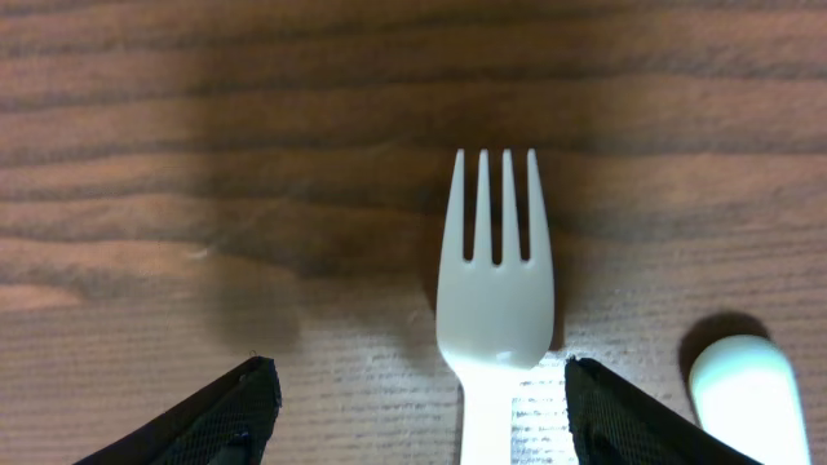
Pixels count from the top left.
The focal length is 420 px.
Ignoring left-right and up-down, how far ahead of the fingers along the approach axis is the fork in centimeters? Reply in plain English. 0.8 cm or so.
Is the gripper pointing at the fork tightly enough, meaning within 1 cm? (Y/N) N
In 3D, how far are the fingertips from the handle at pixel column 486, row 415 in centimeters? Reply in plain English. Roughly 2.8 cm.
